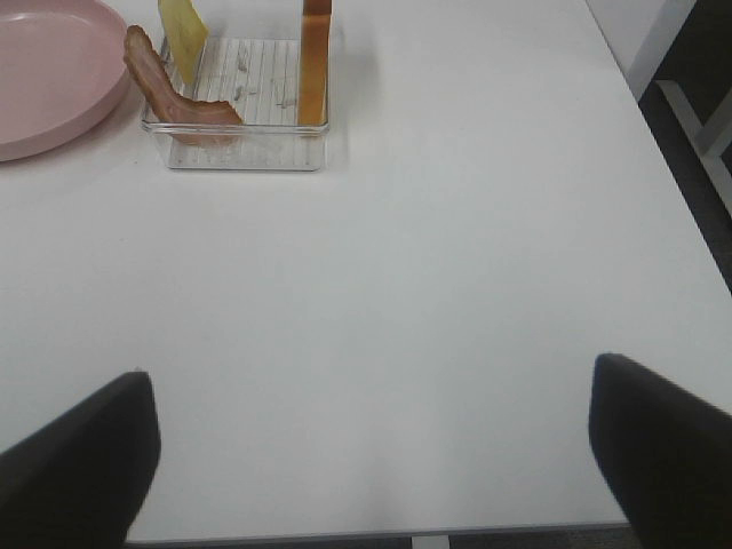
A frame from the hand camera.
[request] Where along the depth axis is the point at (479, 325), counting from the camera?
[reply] 380 millimetres
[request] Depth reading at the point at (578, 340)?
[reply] 379 millimetres
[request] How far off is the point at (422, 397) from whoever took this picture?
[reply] 349 millimetres
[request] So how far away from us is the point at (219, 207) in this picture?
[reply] 422 millimetres
